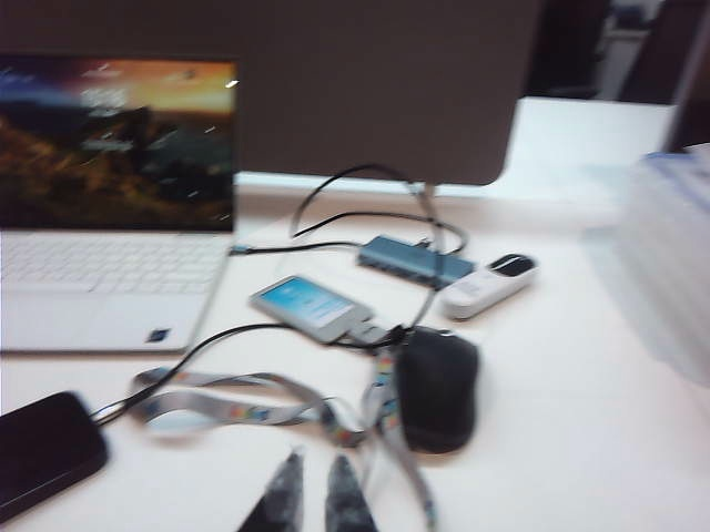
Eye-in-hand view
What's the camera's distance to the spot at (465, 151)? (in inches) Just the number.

27.6

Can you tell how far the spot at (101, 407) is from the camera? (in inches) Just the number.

14.6

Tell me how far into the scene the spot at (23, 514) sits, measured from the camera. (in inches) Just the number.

11.6

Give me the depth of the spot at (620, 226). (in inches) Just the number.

23.5

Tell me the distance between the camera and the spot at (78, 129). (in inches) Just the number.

22.7

